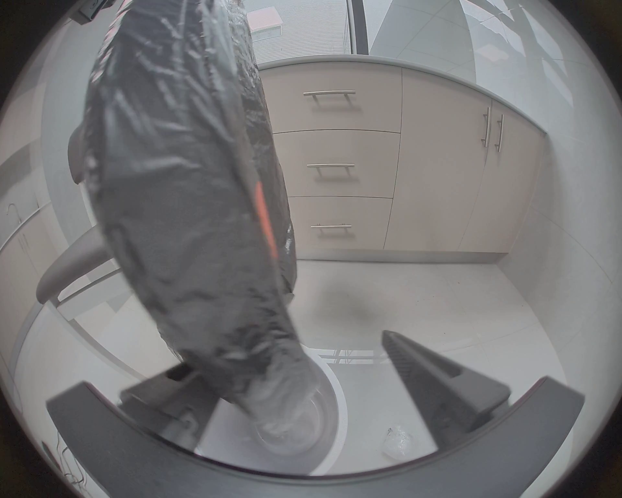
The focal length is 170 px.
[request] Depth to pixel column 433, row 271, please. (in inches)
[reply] Around 27 inches
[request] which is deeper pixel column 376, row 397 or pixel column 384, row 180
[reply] Pixel column 384, row 180
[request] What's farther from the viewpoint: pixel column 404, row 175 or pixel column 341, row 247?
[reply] Pixel column 341, row 247
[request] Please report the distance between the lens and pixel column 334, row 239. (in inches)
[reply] Around 27 inches
